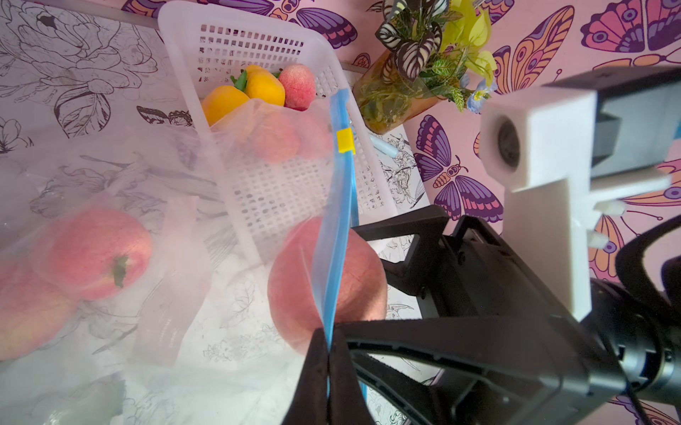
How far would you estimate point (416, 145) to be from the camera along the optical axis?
0.717 metres

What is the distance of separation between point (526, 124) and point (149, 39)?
45.8cm

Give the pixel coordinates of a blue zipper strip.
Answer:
(341,191)

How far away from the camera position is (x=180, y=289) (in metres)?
0.291

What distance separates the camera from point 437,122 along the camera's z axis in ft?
2.177

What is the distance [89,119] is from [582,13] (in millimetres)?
805

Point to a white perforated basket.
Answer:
[280, 191]

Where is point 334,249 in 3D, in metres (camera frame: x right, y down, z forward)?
(0.002, 0.017, 0.106)

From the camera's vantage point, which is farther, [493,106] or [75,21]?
[75,21]

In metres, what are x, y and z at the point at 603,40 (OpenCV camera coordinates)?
(0.494, -0.282, 0.429)

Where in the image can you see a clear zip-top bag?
[173, 206]

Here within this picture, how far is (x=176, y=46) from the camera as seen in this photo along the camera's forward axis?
0.826 ft

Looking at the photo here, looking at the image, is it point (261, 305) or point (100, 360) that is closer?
point (100, 360)

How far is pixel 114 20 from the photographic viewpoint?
0.327m

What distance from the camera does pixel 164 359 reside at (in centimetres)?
26.7

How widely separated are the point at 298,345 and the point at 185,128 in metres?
0.340

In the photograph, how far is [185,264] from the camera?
0.984ft

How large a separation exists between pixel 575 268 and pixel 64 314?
389 millimetres

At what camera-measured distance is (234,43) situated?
0.335 m

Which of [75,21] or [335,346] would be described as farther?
[75,21]
